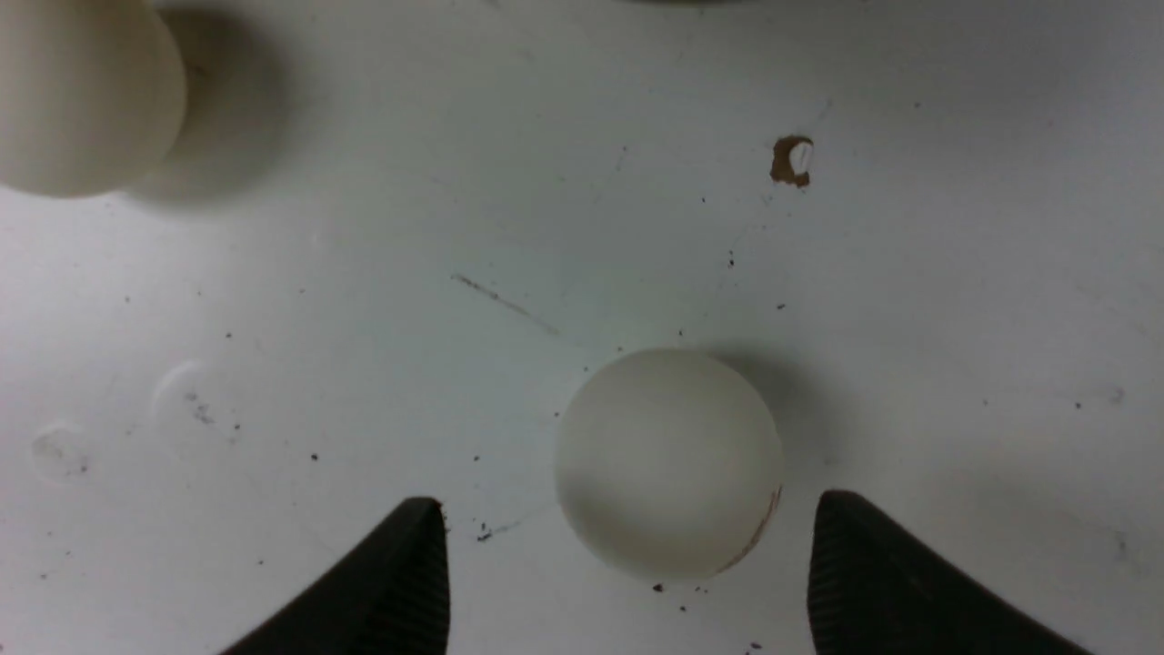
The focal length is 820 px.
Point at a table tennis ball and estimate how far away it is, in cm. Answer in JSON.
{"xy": [668, 467], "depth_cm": 12.8}
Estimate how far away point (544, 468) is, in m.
0.17
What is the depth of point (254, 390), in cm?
16.4
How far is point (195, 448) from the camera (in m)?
0.16
